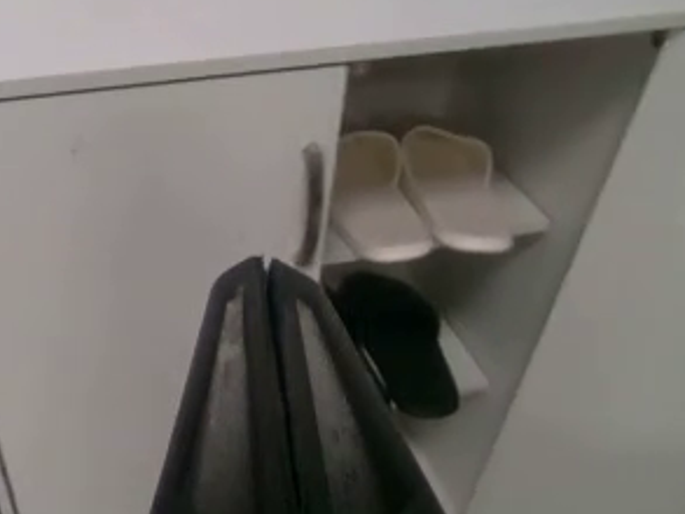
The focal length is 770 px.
A string stretched from point (398, 253) to point (87, 466) would measure 0.299 metres.
The vector from point (370, 227) to point (618, 398) has a length of 0.266 metres.
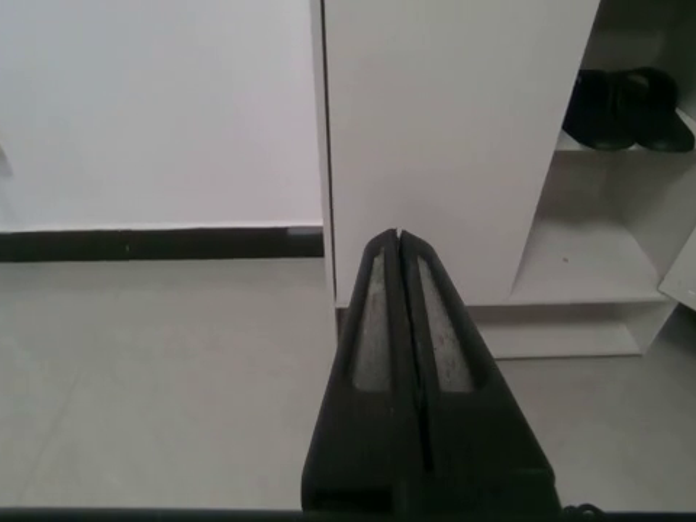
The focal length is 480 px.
A string stretched from point (577, 213) to point (86, 483) would measure 0.859 metres.
The vector from point (609, 76) to point (605, 283) has a length of 0.298 metres.
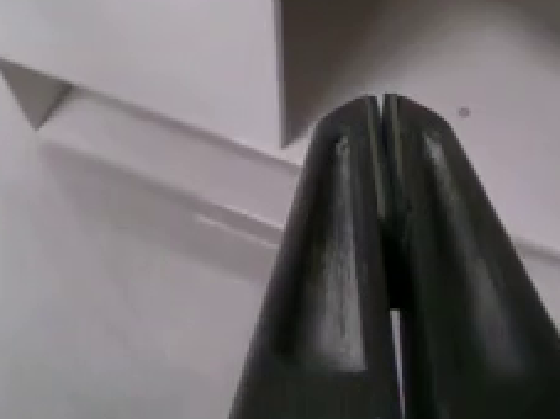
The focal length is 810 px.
A string stretched from point (8, 218) to point (55, 232) would measure 0.058 metres.
The vector from point (149, 284) to point (193, 282) has a length of 0.043 metres.
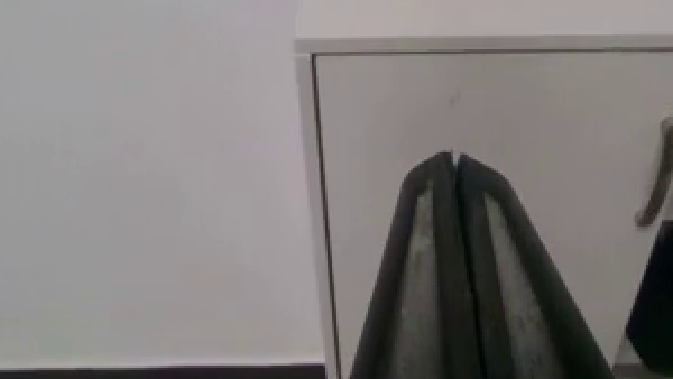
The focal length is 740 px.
A string stretched from point (386, 43) to point (68, 373) would measure 0.867 metres.
The vector from point (238, 149) to point (30, 117) has a length of 0.220 metres.
